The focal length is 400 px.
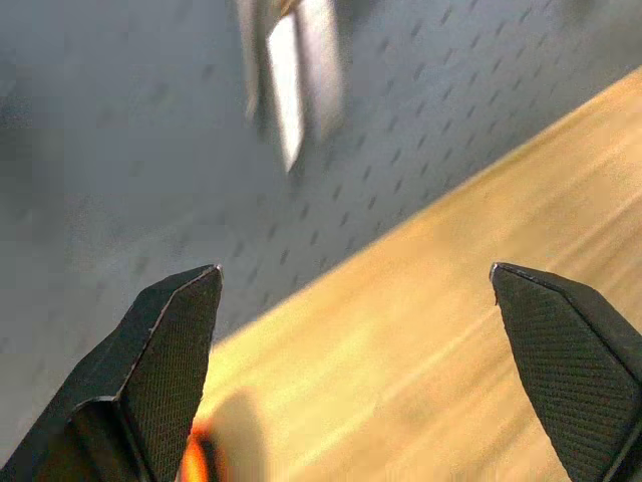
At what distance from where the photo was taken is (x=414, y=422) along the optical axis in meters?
0.208

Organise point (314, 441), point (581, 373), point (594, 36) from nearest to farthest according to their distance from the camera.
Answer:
1. point (581, 373)
2. point (314, 441)
3. point (594, 36)

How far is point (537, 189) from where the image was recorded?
0.298 metres

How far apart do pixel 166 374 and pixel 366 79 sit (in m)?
0.208

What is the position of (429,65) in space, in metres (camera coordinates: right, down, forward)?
(0.071, -0.114, 0.253)

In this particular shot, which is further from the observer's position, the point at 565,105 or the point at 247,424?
the point at 565,105

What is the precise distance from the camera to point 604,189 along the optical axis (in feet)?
0.928

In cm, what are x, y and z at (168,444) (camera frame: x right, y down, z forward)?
(-2.7, 3.6, 7.0)

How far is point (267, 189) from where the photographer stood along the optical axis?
0.777ft

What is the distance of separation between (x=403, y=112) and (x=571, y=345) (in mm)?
217

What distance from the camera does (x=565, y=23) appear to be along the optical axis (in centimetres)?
30.6

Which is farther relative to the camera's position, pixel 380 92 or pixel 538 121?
pixel 538 121

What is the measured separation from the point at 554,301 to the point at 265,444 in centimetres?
18.9

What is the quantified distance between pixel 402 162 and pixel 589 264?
13.7cm

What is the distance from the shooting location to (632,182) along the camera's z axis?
281mm

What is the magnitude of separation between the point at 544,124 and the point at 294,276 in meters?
0.256

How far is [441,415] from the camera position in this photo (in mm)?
207

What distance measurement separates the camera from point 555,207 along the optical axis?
0.929 feet

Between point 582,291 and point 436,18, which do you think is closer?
point 582,291

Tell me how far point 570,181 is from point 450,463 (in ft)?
0.738

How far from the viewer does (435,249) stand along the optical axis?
11.16 inches

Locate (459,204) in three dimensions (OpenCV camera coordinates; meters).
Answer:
(0.109, -0.030, 0.307)

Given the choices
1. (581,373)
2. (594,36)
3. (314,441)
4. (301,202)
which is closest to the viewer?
(581,373)
